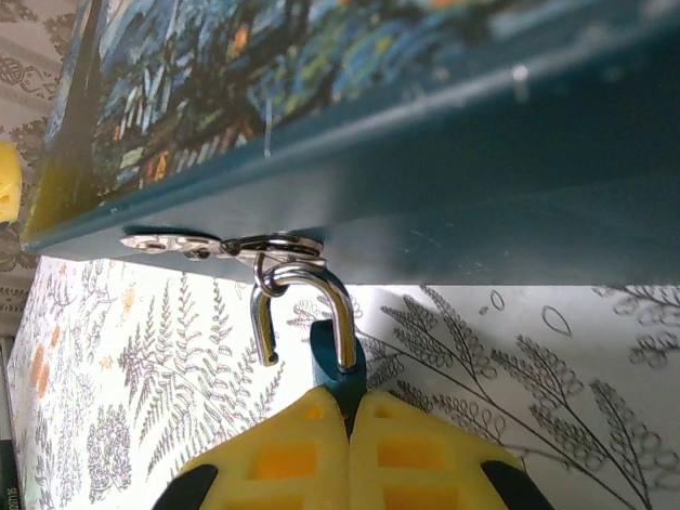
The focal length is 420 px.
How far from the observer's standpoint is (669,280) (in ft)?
0.23

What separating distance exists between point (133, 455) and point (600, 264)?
22.4 centimetres

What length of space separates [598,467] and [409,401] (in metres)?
0.04

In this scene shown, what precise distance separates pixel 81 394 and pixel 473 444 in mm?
300

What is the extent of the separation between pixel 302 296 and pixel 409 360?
4.8cm

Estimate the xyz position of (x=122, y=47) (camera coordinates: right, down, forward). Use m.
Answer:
(-0.044, -0.042, 0.085)

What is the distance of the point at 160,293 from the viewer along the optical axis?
8.89 inches

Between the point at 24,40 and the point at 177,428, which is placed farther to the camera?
the point at 24,40

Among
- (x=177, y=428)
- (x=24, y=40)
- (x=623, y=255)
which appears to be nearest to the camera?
(x=623, y=255)

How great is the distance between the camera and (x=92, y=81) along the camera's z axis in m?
0.10

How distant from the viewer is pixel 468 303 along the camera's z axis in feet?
0.33

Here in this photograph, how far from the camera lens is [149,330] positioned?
0.23m

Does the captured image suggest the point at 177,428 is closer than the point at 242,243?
No

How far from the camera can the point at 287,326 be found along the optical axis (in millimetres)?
145

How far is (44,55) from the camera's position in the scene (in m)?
0.52

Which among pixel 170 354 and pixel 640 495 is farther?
pixel 170 354

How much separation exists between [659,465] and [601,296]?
0.03 m

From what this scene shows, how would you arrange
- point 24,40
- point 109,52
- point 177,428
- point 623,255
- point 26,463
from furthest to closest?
point 24,40, point 26,463, point 177,428, point 109,52, point 623,255

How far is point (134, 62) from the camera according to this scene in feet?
0.25

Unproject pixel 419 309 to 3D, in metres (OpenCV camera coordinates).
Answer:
(0.020, 0.014, 0.109)

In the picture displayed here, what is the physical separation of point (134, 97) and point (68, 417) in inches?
11.96

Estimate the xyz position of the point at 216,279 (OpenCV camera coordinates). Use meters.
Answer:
(-0.054, 0.011, 0.186)

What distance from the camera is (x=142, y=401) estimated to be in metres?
0.21
